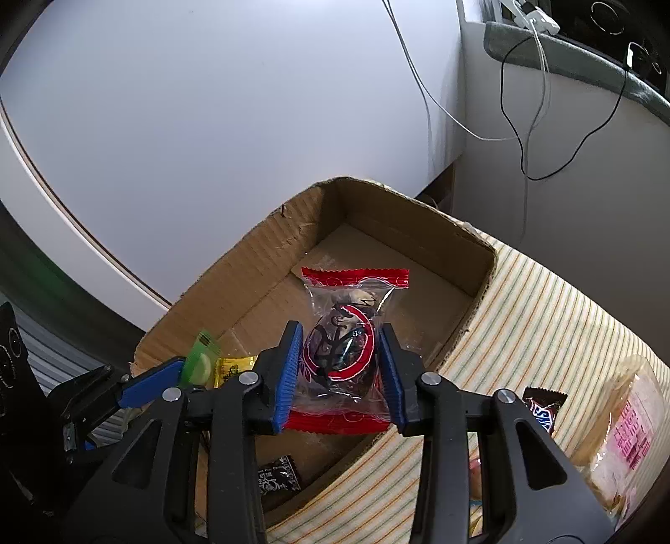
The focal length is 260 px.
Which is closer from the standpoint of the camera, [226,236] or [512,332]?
[512,332]

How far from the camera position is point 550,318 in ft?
0.520

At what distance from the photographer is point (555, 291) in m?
0.168

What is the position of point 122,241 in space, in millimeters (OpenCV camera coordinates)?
(-185, -20, 167)

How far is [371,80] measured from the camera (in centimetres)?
25.5

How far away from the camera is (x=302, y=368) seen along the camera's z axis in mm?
101

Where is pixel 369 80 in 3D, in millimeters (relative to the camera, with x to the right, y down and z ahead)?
(41, -224, 253)

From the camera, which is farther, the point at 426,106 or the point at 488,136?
the point at 488,136

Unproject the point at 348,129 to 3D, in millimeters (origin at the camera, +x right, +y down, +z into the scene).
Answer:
(14, -161, 278)

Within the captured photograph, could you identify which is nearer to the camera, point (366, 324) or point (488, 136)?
point (366, 324)

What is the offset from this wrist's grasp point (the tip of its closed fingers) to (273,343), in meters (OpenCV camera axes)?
(-0.054, 0.030, 0.079)

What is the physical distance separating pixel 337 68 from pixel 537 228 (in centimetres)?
53.3

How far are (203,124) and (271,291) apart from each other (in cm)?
16.6

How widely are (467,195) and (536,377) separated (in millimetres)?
545

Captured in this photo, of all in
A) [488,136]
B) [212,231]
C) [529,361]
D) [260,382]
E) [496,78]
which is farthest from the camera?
[488,136]

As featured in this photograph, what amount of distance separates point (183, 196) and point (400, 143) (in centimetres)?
30.8

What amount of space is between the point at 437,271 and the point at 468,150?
444 mm

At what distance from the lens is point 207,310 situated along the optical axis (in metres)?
0.204

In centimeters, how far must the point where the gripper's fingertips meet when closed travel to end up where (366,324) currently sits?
3.0

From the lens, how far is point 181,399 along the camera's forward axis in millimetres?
61

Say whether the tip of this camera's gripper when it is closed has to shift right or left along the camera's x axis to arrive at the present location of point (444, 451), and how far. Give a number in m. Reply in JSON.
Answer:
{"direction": "right", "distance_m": 0.025}

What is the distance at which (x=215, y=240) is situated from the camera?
23.9cm

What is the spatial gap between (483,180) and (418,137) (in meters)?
0.250

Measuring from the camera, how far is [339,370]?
0.094 m

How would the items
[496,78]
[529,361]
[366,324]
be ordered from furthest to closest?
1. [496,78]
2. [529,361]
3. [366,324]

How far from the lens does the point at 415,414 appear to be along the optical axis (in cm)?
6.4

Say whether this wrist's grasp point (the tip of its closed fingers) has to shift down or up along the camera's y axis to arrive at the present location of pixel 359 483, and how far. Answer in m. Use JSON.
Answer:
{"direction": "down", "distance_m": 0.115}
